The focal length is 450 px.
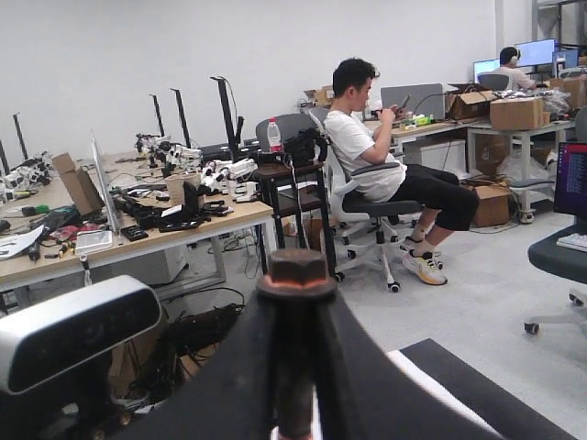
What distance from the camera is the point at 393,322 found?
2177 mm

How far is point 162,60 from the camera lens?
4.056 meters

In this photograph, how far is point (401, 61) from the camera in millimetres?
5010

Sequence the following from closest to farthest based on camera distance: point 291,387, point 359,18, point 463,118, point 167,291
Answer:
1. point 291,387
2. point 167,291
3. point 463,118
4. point 359,18

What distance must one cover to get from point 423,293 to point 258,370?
8.102 ft

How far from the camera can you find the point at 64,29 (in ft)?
12.239

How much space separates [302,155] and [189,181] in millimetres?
524

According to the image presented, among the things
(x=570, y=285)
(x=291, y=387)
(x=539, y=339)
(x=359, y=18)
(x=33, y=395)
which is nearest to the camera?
(x=291, y=387)

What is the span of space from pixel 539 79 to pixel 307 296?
6167 mm

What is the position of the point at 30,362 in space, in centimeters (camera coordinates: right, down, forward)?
(-10.1, 6.3, 17.4)

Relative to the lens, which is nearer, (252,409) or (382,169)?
(252,409)

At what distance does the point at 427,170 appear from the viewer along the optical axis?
2.632 meters

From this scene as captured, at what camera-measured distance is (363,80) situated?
2.376m

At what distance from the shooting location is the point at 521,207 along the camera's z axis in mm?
3078

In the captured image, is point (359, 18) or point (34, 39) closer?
point (34, 39)

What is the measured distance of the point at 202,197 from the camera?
1.891 metres

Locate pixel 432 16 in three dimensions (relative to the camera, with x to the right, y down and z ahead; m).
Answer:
(1.536, -2.023, 5.052)

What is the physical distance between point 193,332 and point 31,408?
1837 mm

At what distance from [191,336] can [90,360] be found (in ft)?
5.953

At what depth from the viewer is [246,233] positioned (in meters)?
3.479

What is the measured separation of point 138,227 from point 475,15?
4.967m

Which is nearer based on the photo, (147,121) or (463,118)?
(463,118)

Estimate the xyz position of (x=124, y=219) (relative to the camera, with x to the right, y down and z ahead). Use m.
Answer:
(-0.729, 0.090, 1.938)
